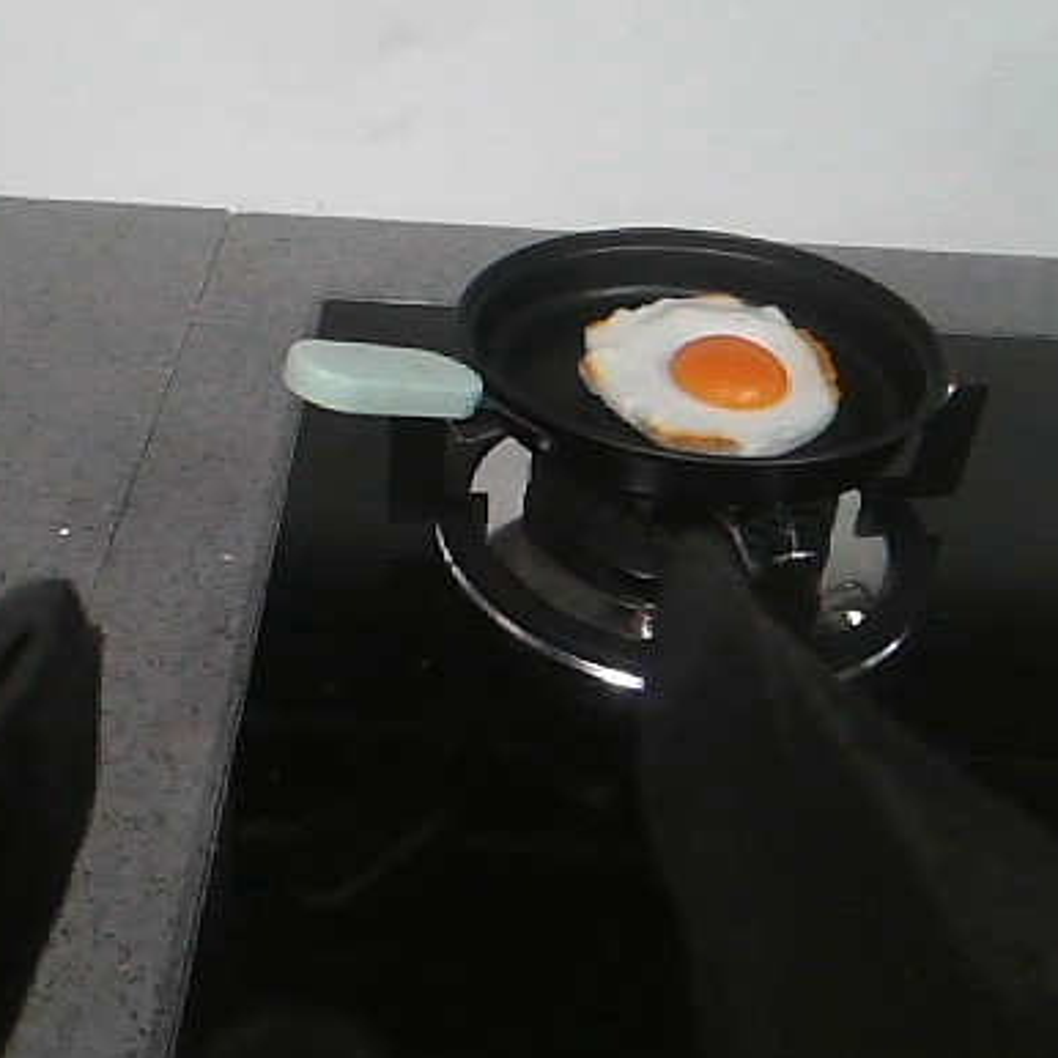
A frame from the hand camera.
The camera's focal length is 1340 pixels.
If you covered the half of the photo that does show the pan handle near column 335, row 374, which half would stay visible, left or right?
right
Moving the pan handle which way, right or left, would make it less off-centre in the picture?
right
